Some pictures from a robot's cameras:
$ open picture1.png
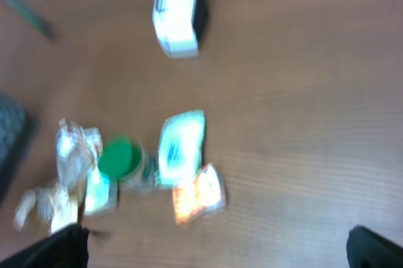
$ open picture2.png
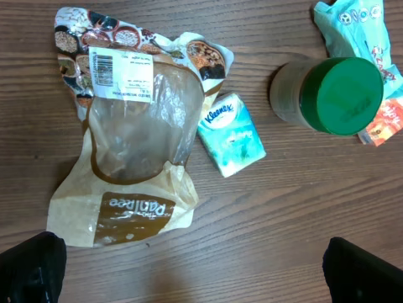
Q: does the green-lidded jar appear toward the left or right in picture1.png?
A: Left.
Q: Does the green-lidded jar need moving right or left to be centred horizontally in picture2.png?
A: Left.
